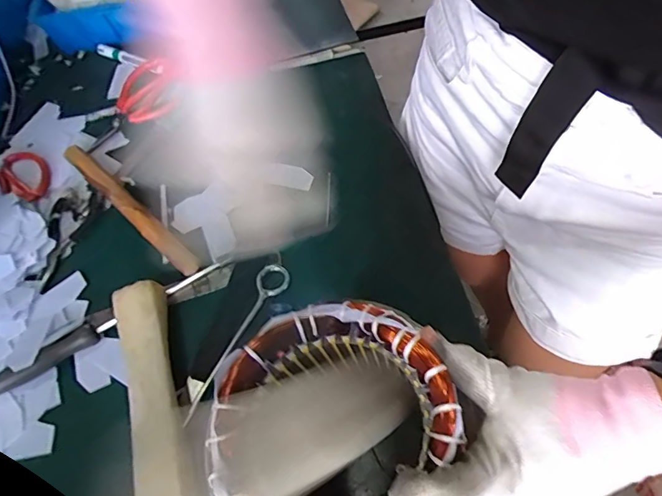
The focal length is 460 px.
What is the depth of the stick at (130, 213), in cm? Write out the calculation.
Edges: (68, 148), (195, 272)
True span ~ 19.9 cm
Span in the image = sqrt((195 - 68)**2 + (272 - 148)**2) = 177 px
Distance from the camera = focal length * true span / span in the image = 460 * 19.9 / 177 = 51.7 cm
